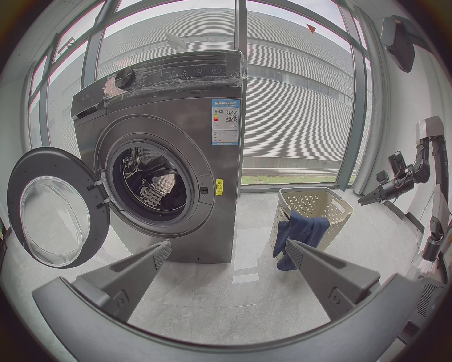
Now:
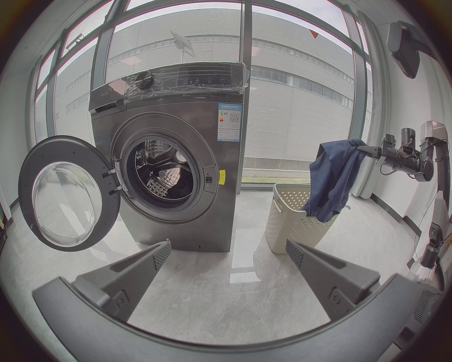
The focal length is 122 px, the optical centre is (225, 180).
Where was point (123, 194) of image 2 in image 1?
[112, 207]
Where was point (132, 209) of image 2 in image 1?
[124, 222]
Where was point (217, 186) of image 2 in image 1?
[214, 196]
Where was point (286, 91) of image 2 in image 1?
[283, 89]
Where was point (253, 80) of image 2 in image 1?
[249, 79]
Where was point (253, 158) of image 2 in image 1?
[252, 157]
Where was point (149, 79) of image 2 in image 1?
[129, 76]
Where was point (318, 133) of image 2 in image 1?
[317, 131]
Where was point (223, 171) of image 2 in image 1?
[220, 180]
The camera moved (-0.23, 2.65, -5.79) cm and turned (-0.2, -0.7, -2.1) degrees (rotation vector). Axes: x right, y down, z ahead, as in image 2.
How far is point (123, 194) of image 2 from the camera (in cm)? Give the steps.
Same point in image 1: (112, 207)
Lens distortion: too large to triangulate
Depth by eye ≈ 45.2 cm
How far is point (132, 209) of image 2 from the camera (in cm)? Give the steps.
Same point in image 1: (124, 222)
Lens distortion: too large to triangulate
Depth by eye ≈ 48.0 cm
